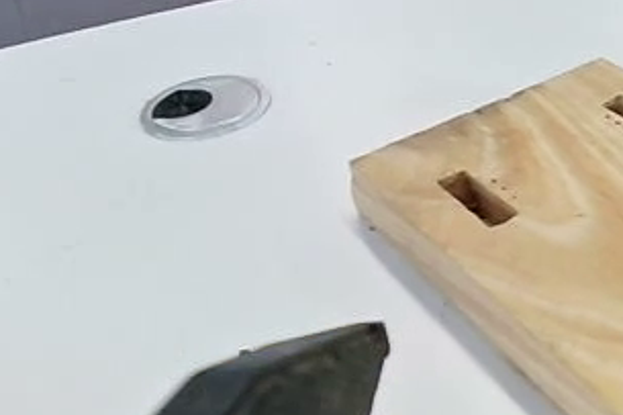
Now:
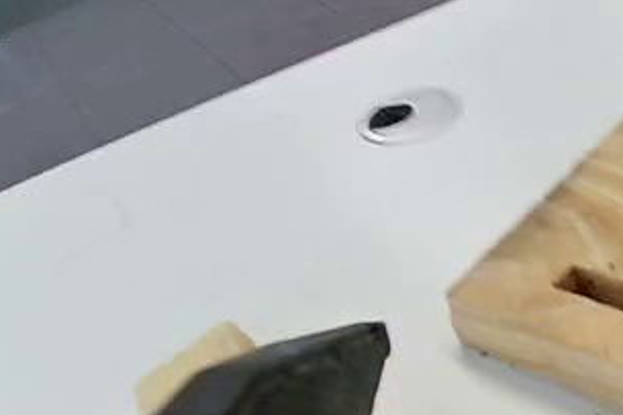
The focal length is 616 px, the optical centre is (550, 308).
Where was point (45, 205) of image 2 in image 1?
out of view
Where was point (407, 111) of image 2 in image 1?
[221, 96]
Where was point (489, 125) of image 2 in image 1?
[301, 131]
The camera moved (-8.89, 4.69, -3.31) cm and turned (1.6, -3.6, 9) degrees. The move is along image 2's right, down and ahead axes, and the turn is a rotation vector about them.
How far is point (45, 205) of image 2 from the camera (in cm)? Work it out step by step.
In image 1: out of view, so can't triangulate
Estimated depth ≈ 37.8 cm
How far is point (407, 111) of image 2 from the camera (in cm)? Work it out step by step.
In image 1: (221, 96)
Lens distortion: small
Corrected for the turn = (221, 96) rotated by (-1.6, 3.6, -9) degrees = (245, 170)
Disparity in x = 245 − 407 = -162 px
Pixels from centre = 245 − 550 = -305 px
Depth = (focal length × move right − pixels from centre × move ahead) ÷ disparity = (616 × (-8.89) − (-305) × (-3.31)) ÷ (-162) = (-5476.24 − 1009.55) ÷ (-162) = -6485.79 ÷ (-162) = 40.0 cm
